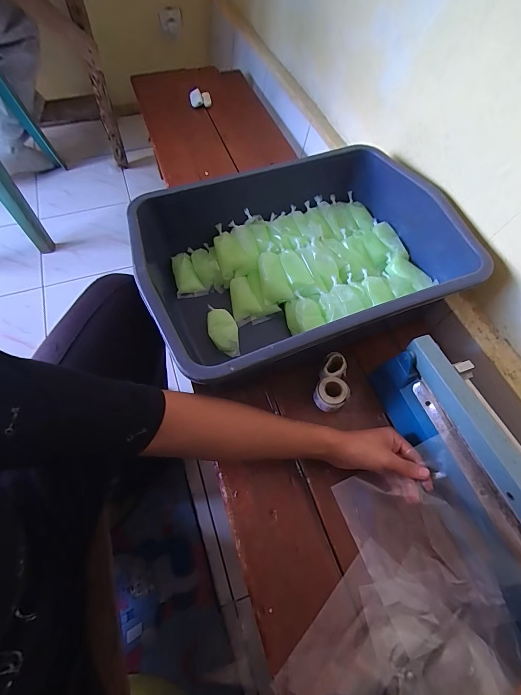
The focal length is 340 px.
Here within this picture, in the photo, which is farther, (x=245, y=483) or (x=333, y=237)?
(x=333, y=237)

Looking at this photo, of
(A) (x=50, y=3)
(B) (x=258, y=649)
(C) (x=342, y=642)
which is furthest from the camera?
(A) (x=50, y=3)

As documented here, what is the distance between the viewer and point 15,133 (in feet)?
3.738

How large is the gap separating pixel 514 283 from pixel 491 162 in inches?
7.21

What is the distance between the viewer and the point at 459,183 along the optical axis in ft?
1.905

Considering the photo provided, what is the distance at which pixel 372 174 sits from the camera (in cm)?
66.1

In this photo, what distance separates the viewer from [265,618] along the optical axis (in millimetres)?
416

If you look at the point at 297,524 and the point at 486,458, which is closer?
the point at 486,458

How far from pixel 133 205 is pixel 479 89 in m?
0.545

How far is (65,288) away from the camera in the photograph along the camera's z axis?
1.003 metres

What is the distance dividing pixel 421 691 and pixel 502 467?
263 mm

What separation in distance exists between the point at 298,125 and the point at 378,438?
109.0 centimetres

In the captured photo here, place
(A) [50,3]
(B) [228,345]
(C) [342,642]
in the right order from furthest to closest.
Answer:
1. (A) [50,3]
2. (B) [228,345]
3. (C) [342,642]

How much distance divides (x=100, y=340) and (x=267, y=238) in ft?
1.135

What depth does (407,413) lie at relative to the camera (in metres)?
0.497

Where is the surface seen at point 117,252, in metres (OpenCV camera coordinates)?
(-0.444, -0.293, 1.069)

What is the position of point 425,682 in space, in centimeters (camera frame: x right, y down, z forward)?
(18.4, 37.4, 38.5)

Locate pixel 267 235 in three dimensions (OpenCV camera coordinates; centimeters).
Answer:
(1.3, -21.1, 64.8)

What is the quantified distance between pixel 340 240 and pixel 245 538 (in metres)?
0.531

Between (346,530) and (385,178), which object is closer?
(346,530)

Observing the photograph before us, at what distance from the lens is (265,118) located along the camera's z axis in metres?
0.996

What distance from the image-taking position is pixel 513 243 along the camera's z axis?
19.72 inches

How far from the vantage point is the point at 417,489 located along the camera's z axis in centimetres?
44.8
